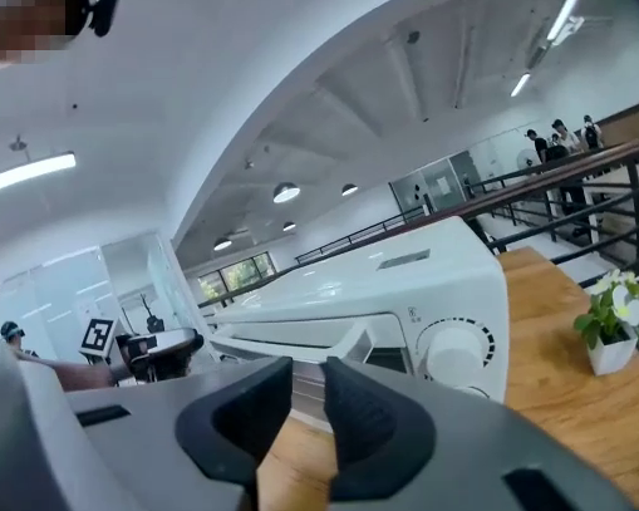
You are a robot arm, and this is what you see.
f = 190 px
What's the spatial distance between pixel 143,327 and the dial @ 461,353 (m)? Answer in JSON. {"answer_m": 5.139}
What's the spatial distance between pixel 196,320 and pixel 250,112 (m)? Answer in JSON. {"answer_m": 2.871}
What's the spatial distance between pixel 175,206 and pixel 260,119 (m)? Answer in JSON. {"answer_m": 1.943}
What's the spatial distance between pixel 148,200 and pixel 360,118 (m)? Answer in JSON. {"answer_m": 4.450}
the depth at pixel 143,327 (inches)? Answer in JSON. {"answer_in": 120.2}
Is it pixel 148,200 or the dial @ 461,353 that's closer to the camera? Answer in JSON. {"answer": "dial @ 461,353"}
